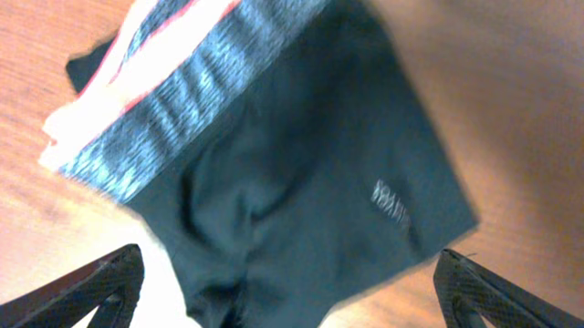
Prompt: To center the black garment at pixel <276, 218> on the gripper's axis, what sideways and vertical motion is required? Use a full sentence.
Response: To center the black garment at pixel <276, 218> on the tool axis, the gripper moves 1.0cm to the left and 5.6cm down.

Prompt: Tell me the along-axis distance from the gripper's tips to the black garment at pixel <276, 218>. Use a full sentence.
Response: Ignoring sideways offset, the black garment at pixel <276, 218> is ahead of the fingertips along the gripper's pointing direction by 10.9cm.

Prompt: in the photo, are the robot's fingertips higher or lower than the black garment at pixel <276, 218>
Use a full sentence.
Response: In the photo, the robot's fingertips appear lower than the black garment at pixel <276, 218>.

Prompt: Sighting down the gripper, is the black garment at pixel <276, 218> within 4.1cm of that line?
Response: nope

